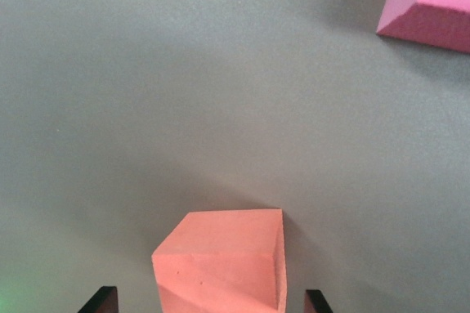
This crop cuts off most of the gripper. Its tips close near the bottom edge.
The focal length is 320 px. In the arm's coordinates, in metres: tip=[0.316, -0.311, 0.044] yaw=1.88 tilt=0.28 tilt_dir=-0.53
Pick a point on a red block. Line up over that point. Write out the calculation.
Red block: at (218, 266)
Going straight down, the gripper lands at: (211, 305)
Error right in the image: about 0.007 m
Error up in the image: about 0.027 m
Image right, in the arm's axes = (cos(yaw), sin(yaw)) = (cos(1.88), sin(1.88)) = (-0.304, 0.953)
Image up, in the arm's axes = (-sin(yaw), cos(yaw)) = (-0.953, -0.304)
Move = error right * image right + error up * image up = 0.007 * (-0.304, 0.953) + 0.027 * (-0.953, -0.304) = (-0.028, -0.002) m
Target = tip + move = (0.316, -0.311) + (-0.028, -0.002) = (0.288, -0.313) m
Distance to move = sqrt((-0.028)^2 + (-0.002)^2) = 0.028 m
Lined up to begin with (within 0.02 m)? 0.028 >= 0.02, so no
